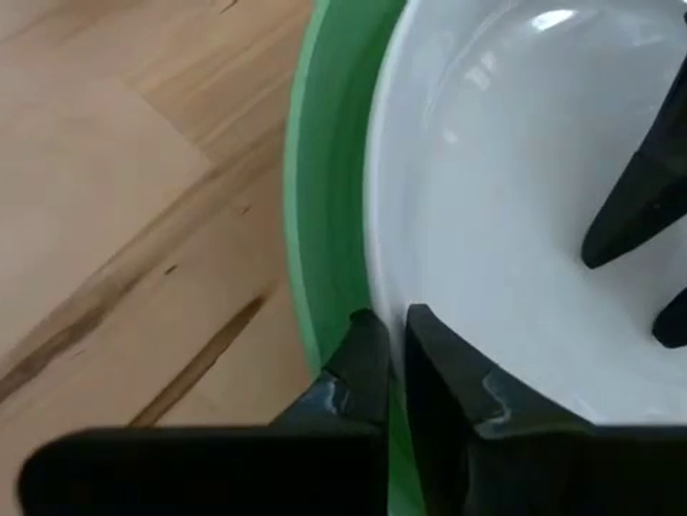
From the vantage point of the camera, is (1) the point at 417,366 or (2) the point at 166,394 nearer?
(1) the point at 417,366

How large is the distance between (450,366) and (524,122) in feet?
0.319

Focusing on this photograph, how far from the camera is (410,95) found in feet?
0.407

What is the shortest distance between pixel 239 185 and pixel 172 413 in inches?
2.84

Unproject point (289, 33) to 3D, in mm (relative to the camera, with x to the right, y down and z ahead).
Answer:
(-20, -83, 173)

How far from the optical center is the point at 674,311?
13.9 centimetres

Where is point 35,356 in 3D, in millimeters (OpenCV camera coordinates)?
(-81, 26, 121)

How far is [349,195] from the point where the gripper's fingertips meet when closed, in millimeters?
38

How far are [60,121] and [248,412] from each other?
10.2 cm

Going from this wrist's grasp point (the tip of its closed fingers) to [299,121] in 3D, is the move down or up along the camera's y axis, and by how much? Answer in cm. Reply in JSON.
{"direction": "up", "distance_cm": 5.3}

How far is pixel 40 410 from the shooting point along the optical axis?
119 millimetres

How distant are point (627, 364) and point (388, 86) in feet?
0.349

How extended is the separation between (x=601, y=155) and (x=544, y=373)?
0.070 metres

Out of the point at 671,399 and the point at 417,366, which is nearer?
the point at 417,366

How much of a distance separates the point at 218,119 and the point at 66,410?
97 millimetres

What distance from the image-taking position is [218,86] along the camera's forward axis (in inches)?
6.19

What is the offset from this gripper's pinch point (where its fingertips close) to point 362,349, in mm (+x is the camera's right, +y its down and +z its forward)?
(-7, -2, -26)

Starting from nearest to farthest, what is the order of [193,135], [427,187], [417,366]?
[417,366], [427,187], [193,135]

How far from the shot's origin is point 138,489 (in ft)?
0.114

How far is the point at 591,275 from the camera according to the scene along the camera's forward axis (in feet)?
0.459

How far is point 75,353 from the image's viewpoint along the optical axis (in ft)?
0.408

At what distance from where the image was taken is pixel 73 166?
0.443 ft

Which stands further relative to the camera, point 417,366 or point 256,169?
point 256,169

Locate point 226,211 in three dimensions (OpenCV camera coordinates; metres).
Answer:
(-0.037, -0.015, 0.149)

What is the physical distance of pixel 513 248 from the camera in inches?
5.34

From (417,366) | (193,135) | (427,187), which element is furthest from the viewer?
(193,135)

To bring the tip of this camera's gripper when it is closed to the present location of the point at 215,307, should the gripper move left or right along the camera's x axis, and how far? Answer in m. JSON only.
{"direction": "left", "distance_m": 0.049}
